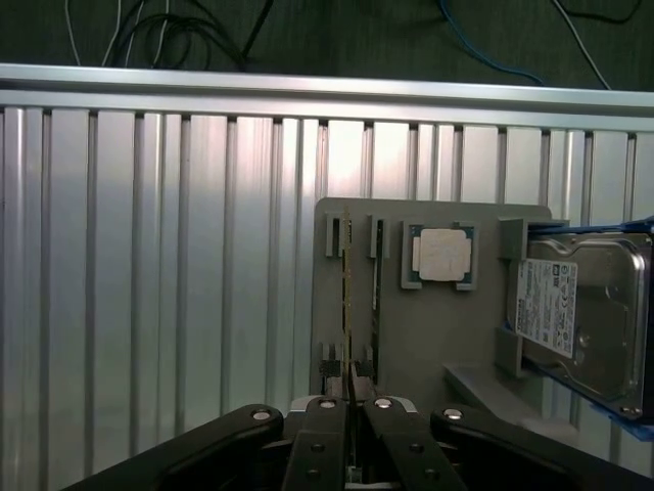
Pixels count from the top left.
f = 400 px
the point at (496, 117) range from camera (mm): 356
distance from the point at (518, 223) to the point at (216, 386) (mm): 290
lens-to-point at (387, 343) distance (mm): 348
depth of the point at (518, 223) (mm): 319
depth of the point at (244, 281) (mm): 353
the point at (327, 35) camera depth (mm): 1199
